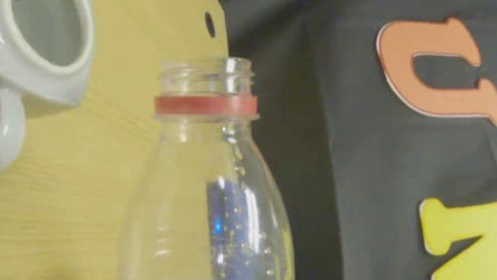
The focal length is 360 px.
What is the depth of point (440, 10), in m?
0.699
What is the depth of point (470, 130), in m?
0.593
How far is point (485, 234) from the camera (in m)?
0.511
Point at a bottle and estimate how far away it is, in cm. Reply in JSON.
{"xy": [207, 273], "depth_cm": 9.4}
